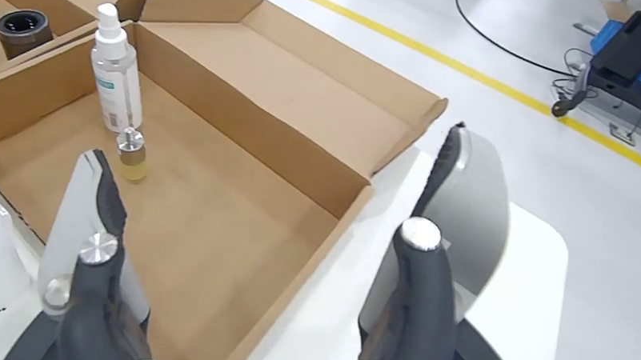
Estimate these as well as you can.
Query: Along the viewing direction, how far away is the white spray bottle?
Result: around 352 mm
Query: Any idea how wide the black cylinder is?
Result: around 50 mm
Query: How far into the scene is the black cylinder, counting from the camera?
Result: around 382 mm
